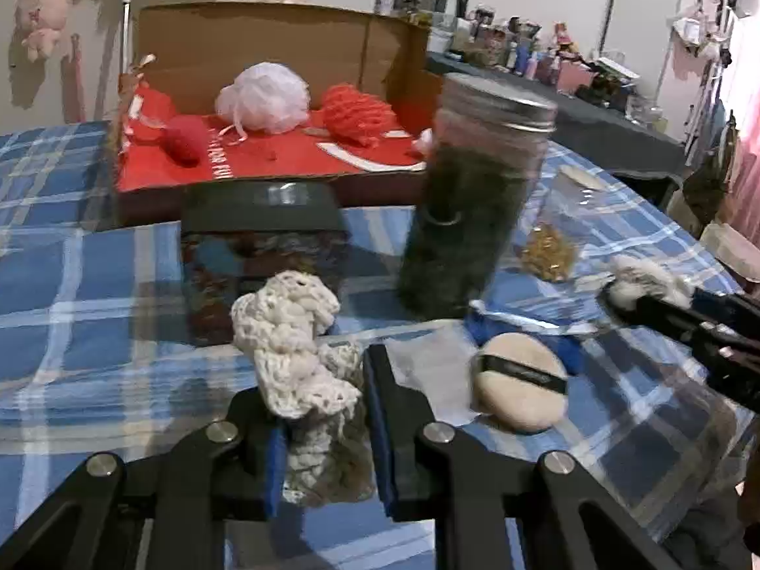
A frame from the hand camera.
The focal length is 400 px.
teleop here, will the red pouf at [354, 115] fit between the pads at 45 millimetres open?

no

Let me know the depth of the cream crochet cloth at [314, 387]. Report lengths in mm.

Around 83 millimetres.

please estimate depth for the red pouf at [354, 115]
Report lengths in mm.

That's 396 millimetres.

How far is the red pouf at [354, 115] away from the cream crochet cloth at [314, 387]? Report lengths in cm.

Best guess: 36 centimetres.

